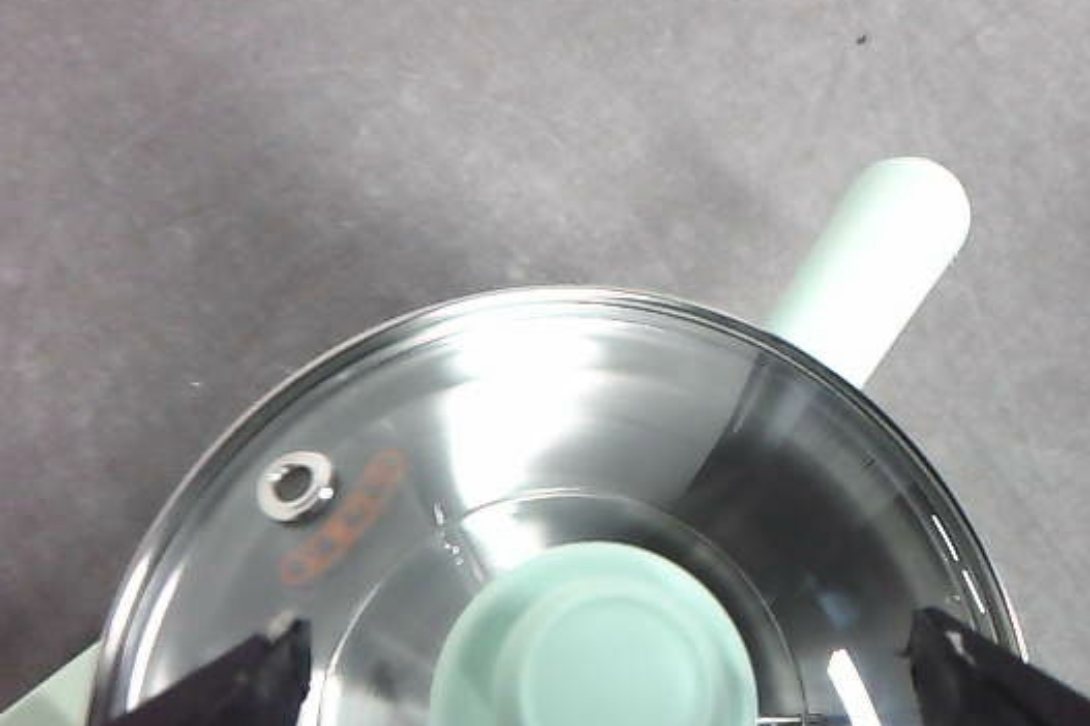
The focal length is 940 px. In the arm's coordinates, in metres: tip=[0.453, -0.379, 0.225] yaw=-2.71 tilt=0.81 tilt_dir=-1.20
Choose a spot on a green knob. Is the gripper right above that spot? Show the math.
Green knob: pixel (596, 714)
Going straight down, the gripper lands at: (618, 642)
Error right in the picture ~ -0.003 m
Error up in the picture ~ -0.009 m
Picture right, in the arm's axes = (cos(yaw), sin(yaw)) = (cos(-2.71), sin(-2.71)) = (-0.908, -0.418)
Picture up, in the arm's axes = (-sin(yaw), cos(yaw)) = (0.418, -0.908)
Move = error right * picture right + error up * picture up = -0.003 * (-0.908, -0.418) + (-0.009) * (0.418, -0.908) = (-0.001, 0.009) m
New position = tip + move = (0.453, -0.379) + (-0.001, 0.009) = (0.452, -0.370) m
Distance to move = sqrt((-0.001)**2 + 0.009**2) = 0.009 m
Lined up (within 0.02 m)? 0.009 < 0.02, so yes
